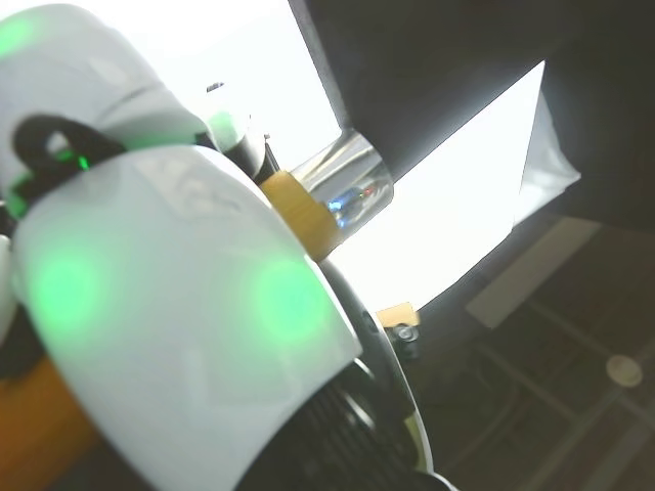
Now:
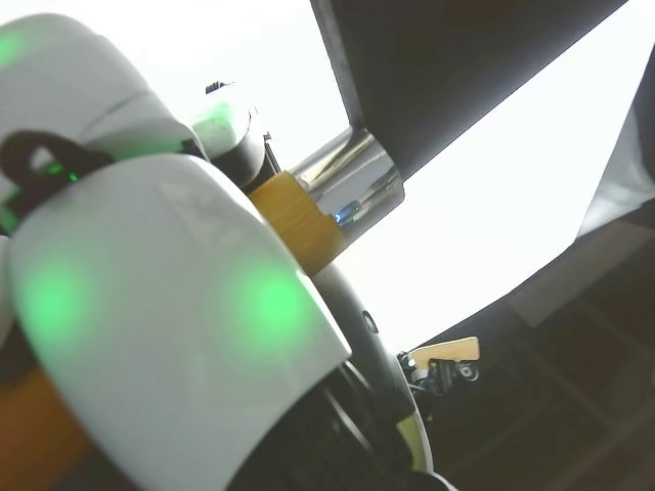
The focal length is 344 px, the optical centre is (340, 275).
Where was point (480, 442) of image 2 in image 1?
[452, 449]
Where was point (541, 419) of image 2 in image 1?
[508, 419]
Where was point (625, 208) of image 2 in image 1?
[552, 192]
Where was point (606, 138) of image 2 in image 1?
[523, 122]
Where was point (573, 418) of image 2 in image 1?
[537, 414]
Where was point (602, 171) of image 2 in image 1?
[525, 157]
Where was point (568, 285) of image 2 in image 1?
[520, 286]
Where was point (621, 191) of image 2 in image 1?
[546, 176]
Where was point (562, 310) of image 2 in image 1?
[517, 310]
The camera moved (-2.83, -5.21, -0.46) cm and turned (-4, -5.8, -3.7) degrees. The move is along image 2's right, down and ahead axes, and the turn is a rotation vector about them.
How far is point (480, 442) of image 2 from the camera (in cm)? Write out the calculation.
Same point in image 1: (452, 449)
Lens distortion: small
With the camera's turn undone = (452, 449) rotated by (4, 5.8, 3.7) degrees = (476, 433)
Shift in y = 433 − 442 = -9 px, too small to triangulate
Depth ≈ 188.9 cm
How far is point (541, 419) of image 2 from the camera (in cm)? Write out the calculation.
Same point in image 1: (508, 419)
Lens distortion: too large to triangulate
Depth ≈ 176.8 cm
